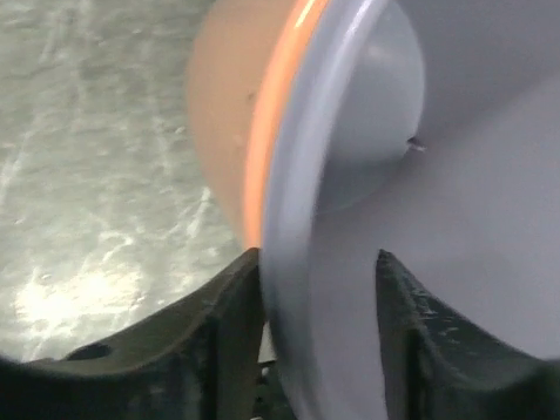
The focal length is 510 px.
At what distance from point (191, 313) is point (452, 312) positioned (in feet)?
0.160

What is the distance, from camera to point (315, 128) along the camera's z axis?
0.109 m

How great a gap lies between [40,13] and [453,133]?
11.36 inches

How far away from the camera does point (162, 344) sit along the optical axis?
0.083 metres

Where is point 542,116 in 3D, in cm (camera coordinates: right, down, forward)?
(13.7, -4.9, 24.8)

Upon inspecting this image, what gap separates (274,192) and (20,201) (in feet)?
1.063

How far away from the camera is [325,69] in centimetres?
10.6

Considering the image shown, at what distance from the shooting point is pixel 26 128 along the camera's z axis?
0.375 m

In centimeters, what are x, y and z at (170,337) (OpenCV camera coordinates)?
(-1.8, 2.1, 8.6)

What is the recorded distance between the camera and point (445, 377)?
5.9 centimetres

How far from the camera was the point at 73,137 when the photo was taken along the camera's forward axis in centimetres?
38.2

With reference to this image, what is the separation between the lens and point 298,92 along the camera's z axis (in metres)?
0.109

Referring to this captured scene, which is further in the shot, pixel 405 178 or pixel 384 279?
pixel 405 178

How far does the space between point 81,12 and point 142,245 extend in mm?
174

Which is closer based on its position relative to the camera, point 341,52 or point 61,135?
point 341,52

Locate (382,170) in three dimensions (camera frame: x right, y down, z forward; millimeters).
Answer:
(63, -24, 304)

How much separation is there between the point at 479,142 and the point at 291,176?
0.197m

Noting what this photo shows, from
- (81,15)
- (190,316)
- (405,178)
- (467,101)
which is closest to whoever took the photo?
(190,316)

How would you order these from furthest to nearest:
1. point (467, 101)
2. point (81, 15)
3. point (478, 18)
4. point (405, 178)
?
point (81, 15) → point (405, 178) → point (467, 101) → point (478, 18)

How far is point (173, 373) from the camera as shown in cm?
7.1

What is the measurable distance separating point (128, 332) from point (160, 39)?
33.1cm

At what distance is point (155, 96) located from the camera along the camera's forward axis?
0.388 meters

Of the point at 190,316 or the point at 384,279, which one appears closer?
the point at 190,316
